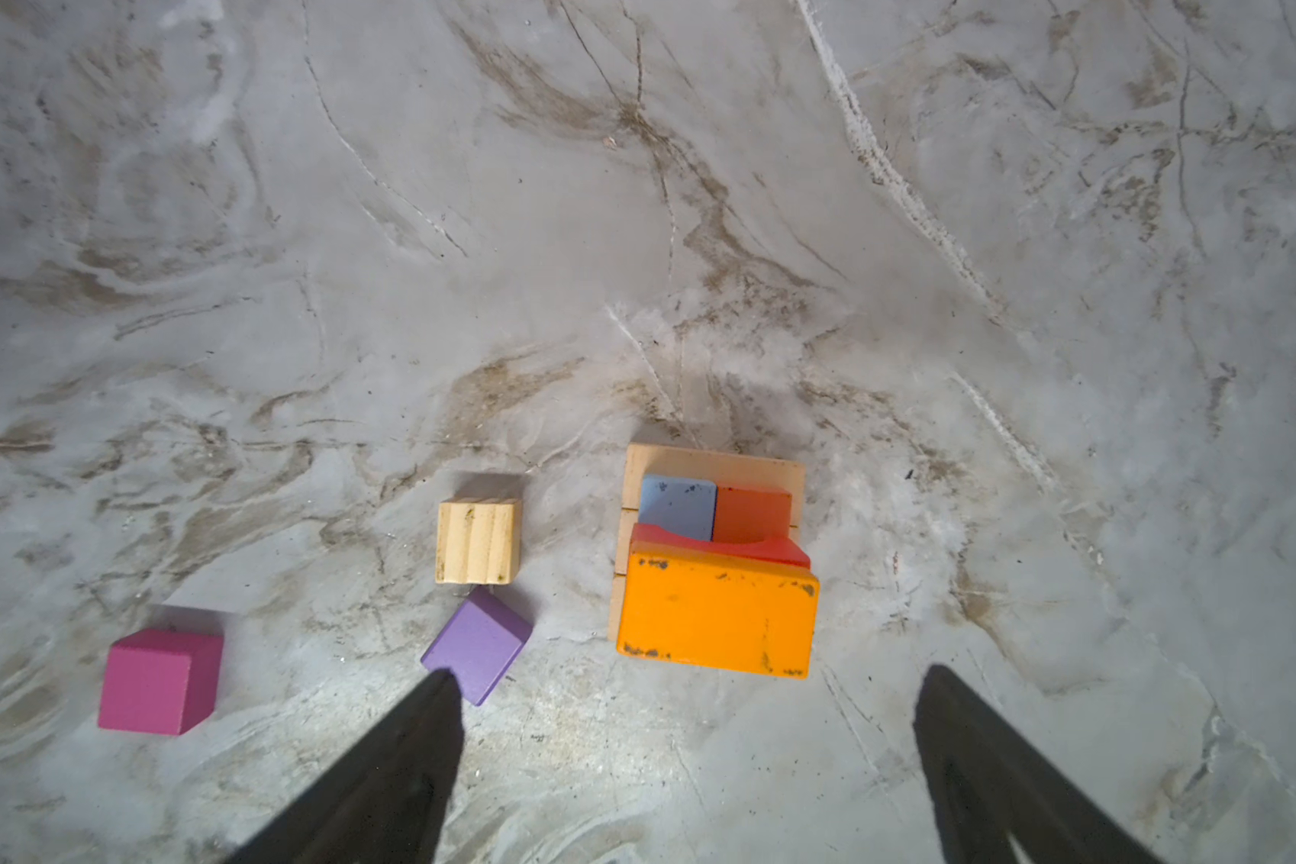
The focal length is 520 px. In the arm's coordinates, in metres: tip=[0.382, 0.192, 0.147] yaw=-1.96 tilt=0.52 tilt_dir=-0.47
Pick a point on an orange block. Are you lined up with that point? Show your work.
Orange block: at (710, 610)
Spot straight below the gripper: (677, 600)
Error right in the image: about 0.010 m
Error up in the image: about -0.003 m
Image right, in the arm's axes = (cos(yaw), sin(yaw)) = (cos(-1.96), sin(-1.96)) = (-0.379, -0.925)
Image up, in the arm's axes = (-sin(yaw), cos(yaw)) = (0.925, -0.379)
Move = error right * image right + error up * image up = 0.010 * (-0.379, -0.925) + (-0.003) * (0.925, -0.379) = (-0.007, -0.008) m
Target = tip + move = (0.382, 0.192) + (-0.007, -0.008) = (0.375, 0.184) m
Length of the move = sqrt((-0.007)^2 + (-0.008)^2) = 0.011 m
Lined up (within 0.02 m)? 0.011 < 0.02, so yes
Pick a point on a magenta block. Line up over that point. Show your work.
Magenta block: at (160, 684)
Spot straight below the gripper: (677, 600)
Error right in the image: about -0.194 m
Error up in the image: about -0.043 m
Image right, in the arm's axes = (cos(yaw), sin(yaw)) = (cos(-1.96), sin(-1.96)) = (-0.379, -0.925)
Image up, in the arm's axes = (-sin(yaw), cos(yaw)) = (0.925, -0.379)
Move = error right * image right + error up * image up = -0.194 * (-0.379, -0.925) + (-0.043) * (0.925, -0.379) = (0.034, 0.196) m
Target = tip + move = (0.382, 0.192) + (0.034, 0.196) = (0.416, 0.388) m
Length of the move = sqrt(0.034^2 + 0.196^2) = 0.199 m
Lined up already (within 0.02 m)? 0.199 >= 0.02, so no
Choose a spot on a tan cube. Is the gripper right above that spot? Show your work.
Tan cube: at (475, 525)
Spot straight below the gripper: (677, 600)
Error right in the image: about -0.078 m
Error up in the image: about 0.011 m
Image right, in the arm's axes = (cos(yaw), sin(yaw)) = (cos(-1.96), sin(-1.96)) = (-0.379, -0.925)
Image up, in the arm's axes = (-sin(yaw), cos(yaw)) = (0.925, -0.379)
Move = error right * image right + error up * image up = -0.078 * (-0.379, -0.925) + 0.011 * (0.925, -0.379) = (0.040, 0.068) m
Target = tip + move = (0.382, 0.192) + (0.040, 0.068) = (0.422, 0.260) m
Length of the move = sqrt(0.040^2 + 0.068^2) = 0.079 m
Lined up (within 0.02 m)? 0.079 >= 0.02, so no
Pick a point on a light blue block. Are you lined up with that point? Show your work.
Light blue block: at (679, 503)
Spot straight below the gripper: (677, 600)
Error right in the image: about 0.002 m
Error up in the image: about 0.019 m
Image right, in the arm's axes = (cos(yaw), sin(yaw)) = (cos(-1.96), sin(-1.96)) = (-0.379, -0.925)
Image up, in the arm's axes = (-sin(yaw), cos(yaw)) = (0.925, -0.379)
Move = error right * image right + error up * image up = 0.002 * (-0.379, -0.925) + 0.019 * (0.925, -0.379) = (0.017, -0.009) m
Target = tip + move = (0.382, 0.192) + (0.017, -0.009) = (0.399, 0.183) m
Length of the move = sqrt(0.017^2 + (-0.009)^2) = 0.019 m
Lined up (within 0.02 m)? 0.019 < 0.02, so yes
